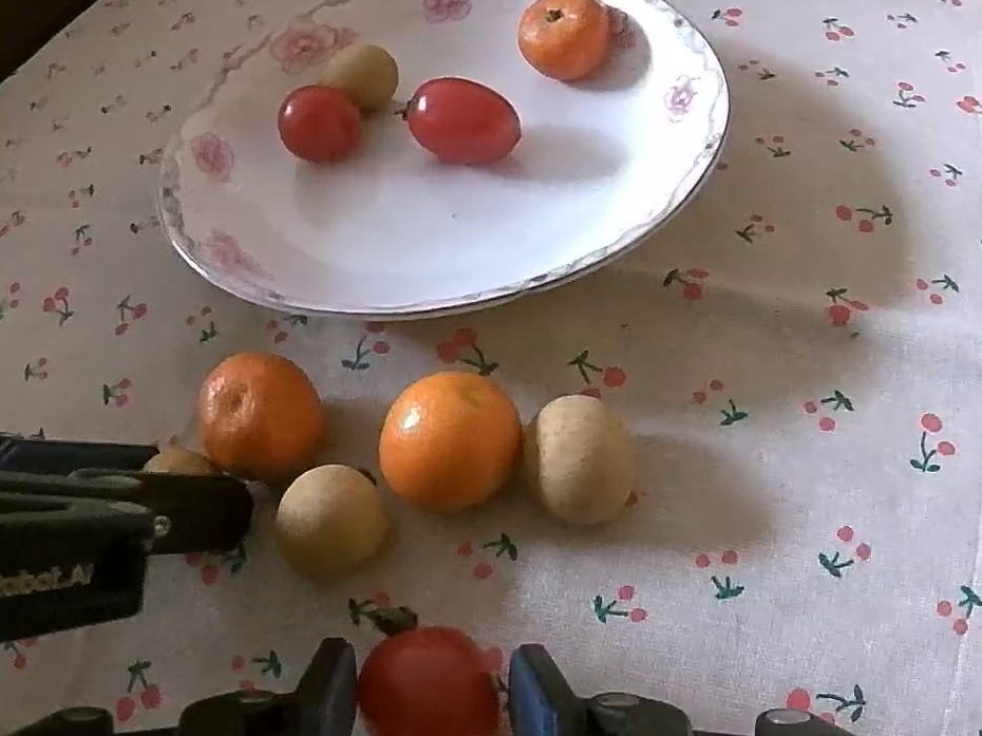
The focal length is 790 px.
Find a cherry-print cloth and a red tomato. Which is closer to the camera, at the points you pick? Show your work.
Cherry-print cloth: at (928, 376), depth ≈ 18.6 cm
Red tomato: at (423, 685), depth ≈ 13.2 cm
Comparison: 13.2 < 18.6
Closer: red tomato
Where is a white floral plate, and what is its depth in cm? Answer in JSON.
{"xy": [382, 232], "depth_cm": 24.2}
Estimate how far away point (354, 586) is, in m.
0.199
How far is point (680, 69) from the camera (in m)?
0.222
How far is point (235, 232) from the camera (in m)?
0.240
